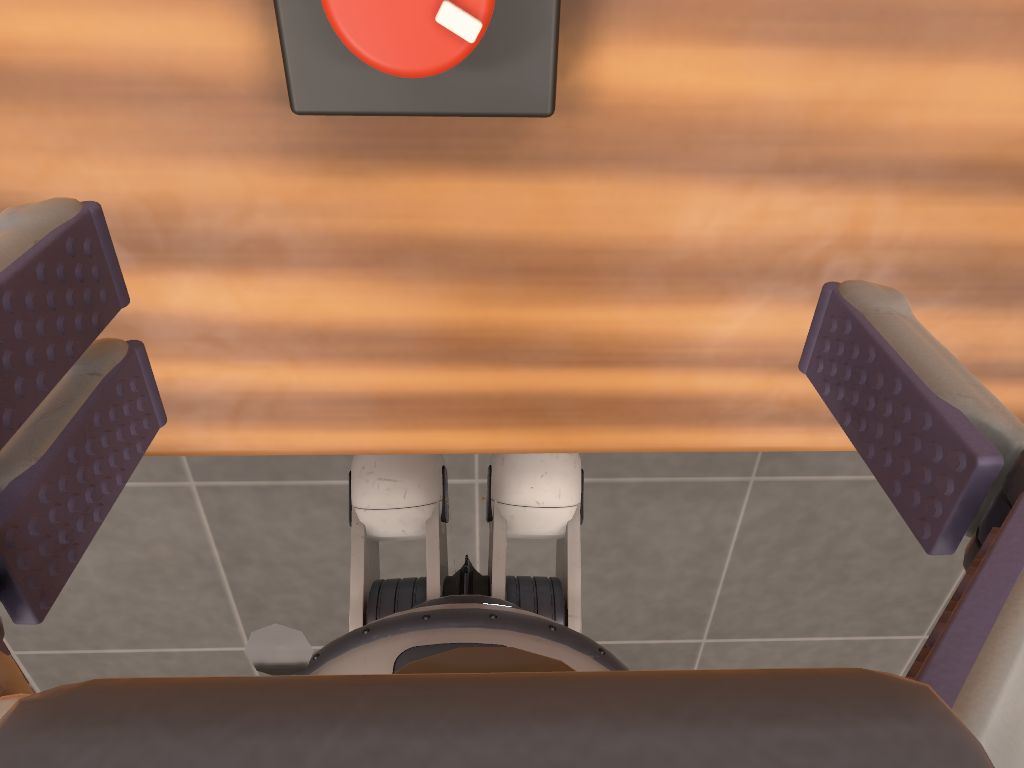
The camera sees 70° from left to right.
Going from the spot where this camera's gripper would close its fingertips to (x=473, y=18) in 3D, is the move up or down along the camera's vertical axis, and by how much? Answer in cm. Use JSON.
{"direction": "up", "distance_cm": 8.7}

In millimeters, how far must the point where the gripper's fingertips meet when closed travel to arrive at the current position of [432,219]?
180

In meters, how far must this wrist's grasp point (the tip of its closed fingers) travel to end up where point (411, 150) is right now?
0.174

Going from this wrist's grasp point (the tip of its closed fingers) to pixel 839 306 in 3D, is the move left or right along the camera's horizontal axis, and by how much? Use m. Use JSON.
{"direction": "right", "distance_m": 0.061}

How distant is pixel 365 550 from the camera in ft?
2.565

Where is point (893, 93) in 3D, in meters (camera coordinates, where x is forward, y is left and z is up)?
(0.276, -0.144, 0.109)

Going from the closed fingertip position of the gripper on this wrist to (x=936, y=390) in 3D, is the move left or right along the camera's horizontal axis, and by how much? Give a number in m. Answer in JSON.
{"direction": "right", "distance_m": 0.065}

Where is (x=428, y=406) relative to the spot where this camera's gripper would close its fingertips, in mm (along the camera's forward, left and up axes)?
(227, 35, -22)

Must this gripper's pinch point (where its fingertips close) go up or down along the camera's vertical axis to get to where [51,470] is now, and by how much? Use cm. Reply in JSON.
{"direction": "down", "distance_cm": 2.4}

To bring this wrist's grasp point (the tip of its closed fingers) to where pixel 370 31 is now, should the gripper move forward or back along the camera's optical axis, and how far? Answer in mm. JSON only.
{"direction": "forward", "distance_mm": 69}

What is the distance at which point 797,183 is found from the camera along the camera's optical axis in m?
0.296

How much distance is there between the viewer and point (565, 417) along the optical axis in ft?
1.202

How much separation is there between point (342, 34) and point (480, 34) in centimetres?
3.8

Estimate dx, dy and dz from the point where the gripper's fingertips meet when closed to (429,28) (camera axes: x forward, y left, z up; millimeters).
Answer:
(69, 17, 86)

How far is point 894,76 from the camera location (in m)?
0.272

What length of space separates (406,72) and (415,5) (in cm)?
1.8

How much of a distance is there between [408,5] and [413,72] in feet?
0.056

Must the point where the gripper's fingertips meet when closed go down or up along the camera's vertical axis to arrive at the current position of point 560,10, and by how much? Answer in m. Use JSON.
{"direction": "up", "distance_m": 0.107}

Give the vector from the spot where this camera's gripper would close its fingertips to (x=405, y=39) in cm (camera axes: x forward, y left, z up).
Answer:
(7.0, 2.4, 8.4)

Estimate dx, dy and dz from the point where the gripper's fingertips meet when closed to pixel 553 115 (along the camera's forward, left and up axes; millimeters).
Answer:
(145, -21, 90)
